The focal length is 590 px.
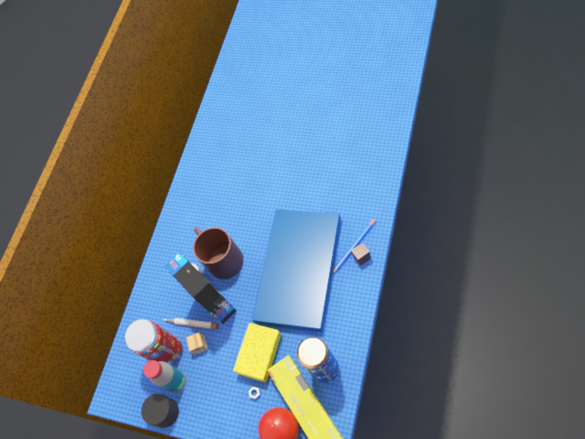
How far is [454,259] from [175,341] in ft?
3.829

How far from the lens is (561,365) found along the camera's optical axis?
1785 mm

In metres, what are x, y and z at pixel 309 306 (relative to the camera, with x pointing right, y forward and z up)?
(0.032, 1.120, -0.166)

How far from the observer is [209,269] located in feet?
3.843

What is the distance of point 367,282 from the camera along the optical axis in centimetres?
114.6

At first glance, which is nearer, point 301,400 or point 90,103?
point 301,400

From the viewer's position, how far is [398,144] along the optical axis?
1.267 meters

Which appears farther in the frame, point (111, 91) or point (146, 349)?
point (111, 91)

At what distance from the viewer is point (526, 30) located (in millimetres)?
2350

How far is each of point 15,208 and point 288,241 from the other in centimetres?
177.1

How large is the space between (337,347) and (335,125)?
0.503 meters

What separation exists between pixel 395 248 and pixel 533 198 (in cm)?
50.5

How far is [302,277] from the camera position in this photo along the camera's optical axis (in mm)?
1149

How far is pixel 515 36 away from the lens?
7.707ft

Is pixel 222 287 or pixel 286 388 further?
pixel 222 287

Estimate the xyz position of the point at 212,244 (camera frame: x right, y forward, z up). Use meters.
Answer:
(-0.166, 1.223, -0.052)

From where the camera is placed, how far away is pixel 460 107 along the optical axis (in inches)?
88.97
